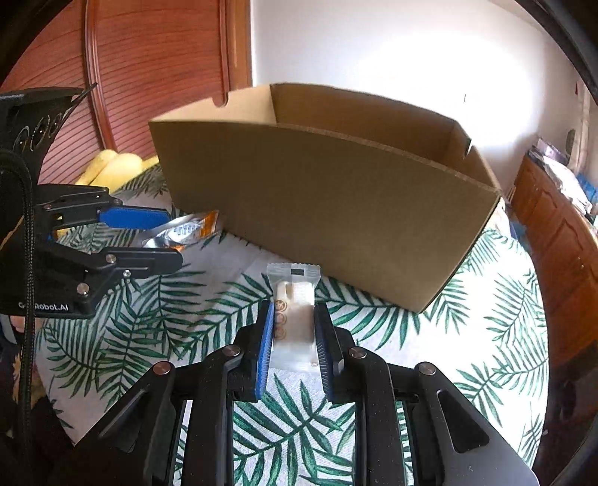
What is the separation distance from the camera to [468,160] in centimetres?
14.1

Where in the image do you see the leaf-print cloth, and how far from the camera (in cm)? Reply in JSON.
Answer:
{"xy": [486, 299], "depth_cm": 17.1}

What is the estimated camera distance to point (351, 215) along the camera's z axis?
0.14 m

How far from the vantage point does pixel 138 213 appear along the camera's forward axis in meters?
0.15

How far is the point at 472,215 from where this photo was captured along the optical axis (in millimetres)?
94

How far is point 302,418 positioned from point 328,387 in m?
0.08

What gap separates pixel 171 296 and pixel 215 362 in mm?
141

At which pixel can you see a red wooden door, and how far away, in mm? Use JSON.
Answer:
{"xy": [149, 75], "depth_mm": 572}

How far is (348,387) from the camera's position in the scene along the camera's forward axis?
0.06 m

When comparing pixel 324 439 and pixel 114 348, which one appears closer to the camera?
pixel 324 439

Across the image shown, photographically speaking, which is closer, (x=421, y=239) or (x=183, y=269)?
(x=421, y=239)

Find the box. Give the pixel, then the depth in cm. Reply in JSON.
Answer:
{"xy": [336, 209], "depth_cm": 14.3}

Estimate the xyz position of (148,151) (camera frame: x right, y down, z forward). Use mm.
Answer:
(-591, -394, 753)

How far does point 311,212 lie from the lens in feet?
0.51

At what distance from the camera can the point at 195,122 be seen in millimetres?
148

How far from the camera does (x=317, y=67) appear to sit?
1473 millimetres

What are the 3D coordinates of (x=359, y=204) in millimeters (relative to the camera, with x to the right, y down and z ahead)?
(40, -26, 131)

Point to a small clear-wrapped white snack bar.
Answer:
(293,310)

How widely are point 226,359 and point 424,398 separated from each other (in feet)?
0.21

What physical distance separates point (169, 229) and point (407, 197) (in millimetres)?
142
